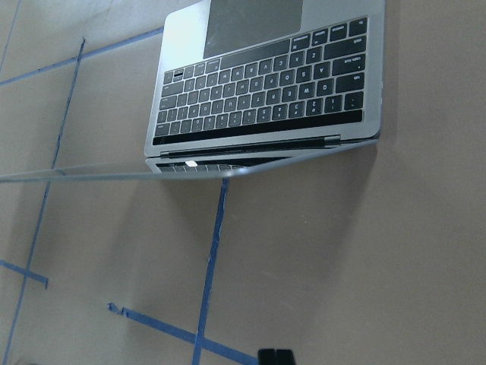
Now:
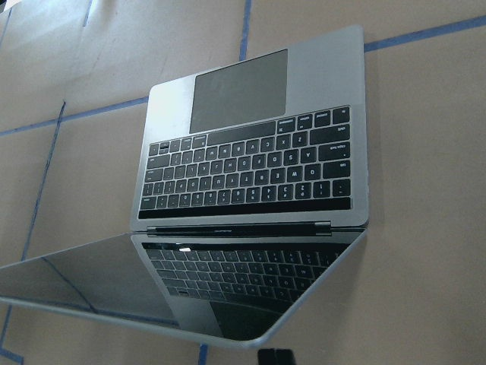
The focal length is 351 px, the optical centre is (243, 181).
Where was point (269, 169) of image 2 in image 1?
[281, 87]
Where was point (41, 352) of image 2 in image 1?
[64, 272]
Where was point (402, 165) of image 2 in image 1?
[420, 74]
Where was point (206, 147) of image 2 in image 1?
[219, 70]
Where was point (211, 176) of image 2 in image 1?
[223, 99]
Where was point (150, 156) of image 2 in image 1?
[165, 84]
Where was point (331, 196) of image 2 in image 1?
[343, 110]
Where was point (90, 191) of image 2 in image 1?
[108, 123]
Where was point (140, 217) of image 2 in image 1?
[154, 143]
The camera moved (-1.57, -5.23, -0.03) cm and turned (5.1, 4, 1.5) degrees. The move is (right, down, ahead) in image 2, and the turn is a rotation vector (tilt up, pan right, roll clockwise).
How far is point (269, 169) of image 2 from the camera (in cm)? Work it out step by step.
Match in image 1: (281, 87)
Lens distortion: small
Without the rotation = (281, 87) rotated by (-5.1, -4, -1.5) degrees = (254, 120)
Shift in y = 120 - 169 = -49 px
Pixels from centre = 120 - 181 = -61 px
Depth = (focal length · move down - pixels from centre · move ahead) / shift = (351 · (-5.23) - (-61) · (-0.03)) / (-49) = (-1835.73 - 1.83) / (-49) = -1837.56 / (-49) = 37.5 cm
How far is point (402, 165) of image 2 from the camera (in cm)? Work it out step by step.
Match in image 1: (420, 74)
Lens distortion: small
Without the rotation = (420, 74) rotated by (-5.1, -4, -1.5) degrees = (384, 106)
Shift in y = 106 - 165 = -59 px
Pixels from centre = 106 - 181 = -75 px
Depth = (focal length · move down - pixels from centre · move ahead) / shift = (351 · (-5.23) - (-75) · (-0.03)) / (-59) = (-1835.73 - 2.25) / (-59) = -1837.98 / (-59) = 31.2 cm
